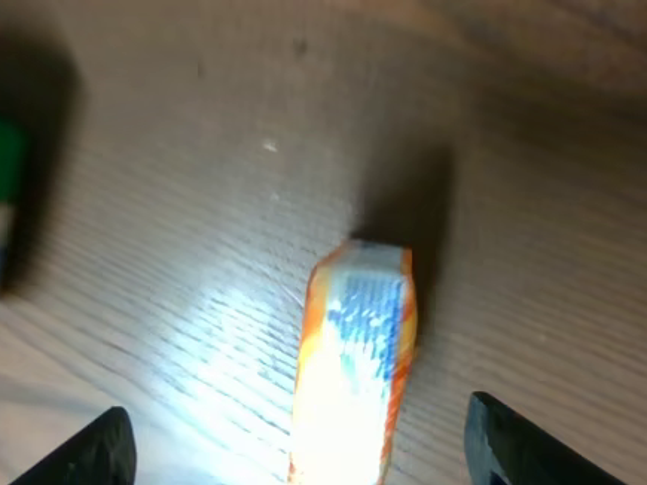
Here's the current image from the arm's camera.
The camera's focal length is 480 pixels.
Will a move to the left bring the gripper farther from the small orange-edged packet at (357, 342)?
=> yes
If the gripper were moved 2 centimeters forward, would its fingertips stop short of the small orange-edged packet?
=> yes
